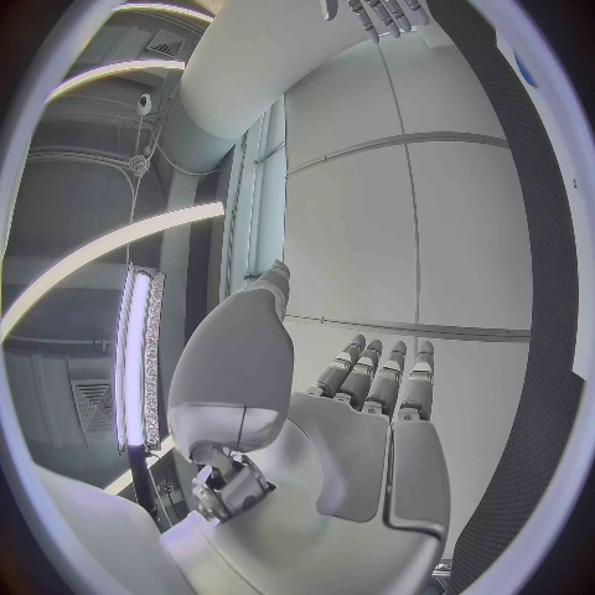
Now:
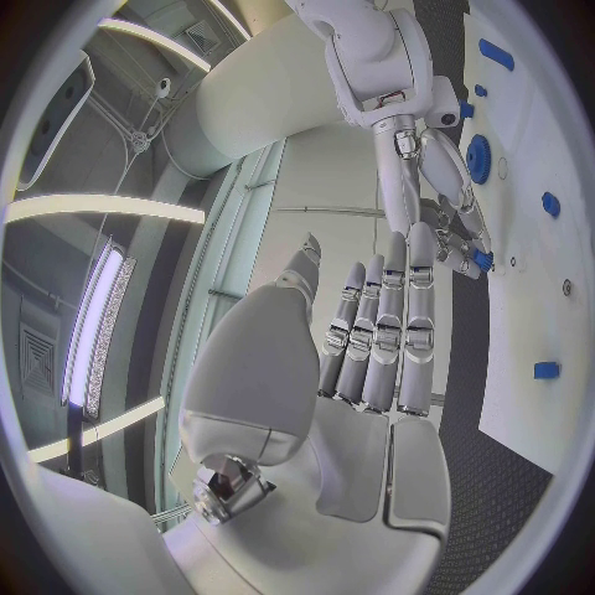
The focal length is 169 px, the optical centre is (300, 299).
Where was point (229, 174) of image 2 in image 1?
[236, 155]
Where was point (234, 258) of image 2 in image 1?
[263, 236]
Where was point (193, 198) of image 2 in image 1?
[208, 193]
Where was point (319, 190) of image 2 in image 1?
[335, 134]
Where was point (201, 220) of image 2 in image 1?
[220, 211]
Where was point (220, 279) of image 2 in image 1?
[252, 262]
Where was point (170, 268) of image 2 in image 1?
[202, 269]
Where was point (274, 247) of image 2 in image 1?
[301, 209]
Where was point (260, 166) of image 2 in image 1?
[266, 136]
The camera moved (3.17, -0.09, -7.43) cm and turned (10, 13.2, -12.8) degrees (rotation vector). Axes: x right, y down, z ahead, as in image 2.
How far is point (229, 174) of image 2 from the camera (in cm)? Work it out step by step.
Match in image 1: (236, 155)
Lens distortion: too large to triangulate
Estimated depth ≈ 174.2 cm
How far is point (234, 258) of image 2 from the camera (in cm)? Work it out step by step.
Match in image 1: (263, 236)
Lens distortion: too large to triangulate
Estimated depth ≈ 180.4 cm
